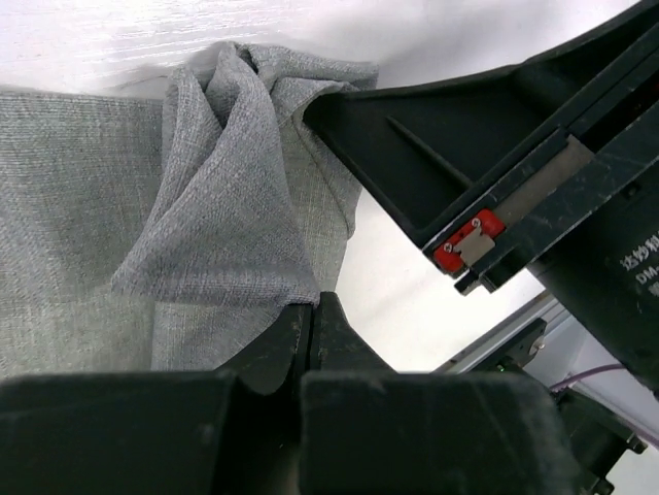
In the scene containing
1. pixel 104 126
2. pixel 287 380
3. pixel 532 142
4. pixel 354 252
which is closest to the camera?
pixel 287 380

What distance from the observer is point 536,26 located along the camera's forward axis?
23.4 centimetres

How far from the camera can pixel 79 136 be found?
0.419 feet

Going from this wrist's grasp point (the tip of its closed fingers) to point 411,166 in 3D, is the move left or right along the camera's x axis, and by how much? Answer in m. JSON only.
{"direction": "right", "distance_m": 0.032}

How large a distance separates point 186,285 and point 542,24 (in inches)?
9.81

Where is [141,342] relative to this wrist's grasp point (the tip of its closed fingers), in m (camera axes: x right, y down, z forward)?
(-0.078, 0.023, 0.027)

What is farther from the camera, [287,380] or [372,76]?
[372,76]

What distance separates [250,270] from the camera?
0.134m

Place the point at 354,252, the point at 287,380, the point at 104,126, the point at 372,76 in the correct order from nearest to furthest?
the point at 287,380 → the point at 104,126 → the point at 372,76 → the point at 354,252

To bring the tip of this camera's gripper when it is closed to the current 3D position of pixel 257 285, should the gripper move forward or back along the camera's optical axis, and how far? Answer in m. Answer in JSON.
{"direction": "back", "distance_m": 0.019}

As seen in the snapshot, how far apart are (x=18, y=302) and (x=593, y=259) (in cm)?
18.4

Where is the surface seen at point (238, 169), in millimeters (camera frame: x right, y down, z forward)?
(-29, -26, 124)

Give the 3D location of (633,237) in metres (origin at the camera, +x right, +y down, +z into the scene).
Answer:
(0.077, -0.004, 0.102)

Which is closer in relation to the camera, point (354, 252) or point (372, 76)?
point (372, 76)

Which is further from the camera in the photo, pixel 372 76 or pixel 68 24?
pixel 372 76

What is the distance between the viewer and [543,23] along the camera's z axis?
0.236 meters

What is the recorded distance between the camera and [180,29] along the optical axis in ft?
0.428

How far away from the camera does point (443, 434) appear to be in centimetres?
3.0

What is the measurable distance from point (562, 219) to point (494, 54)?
0.545 feet

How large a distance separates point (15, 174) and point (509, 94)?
0.156 meters

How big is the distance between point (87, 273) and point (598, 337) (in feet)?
0.572

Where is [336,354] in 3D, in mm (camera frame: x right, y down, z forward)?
(1, 21, 85)

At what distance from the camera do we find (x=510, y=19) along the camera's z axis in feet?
0.715

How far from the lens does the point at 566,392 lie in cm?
38.8

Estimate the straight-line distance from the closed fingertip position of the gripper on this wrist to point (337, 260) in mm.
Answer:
56

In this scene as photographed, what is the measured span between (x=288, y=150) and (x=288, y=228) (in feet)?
0.149

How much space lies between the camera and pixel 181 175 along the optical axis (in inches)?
4.91
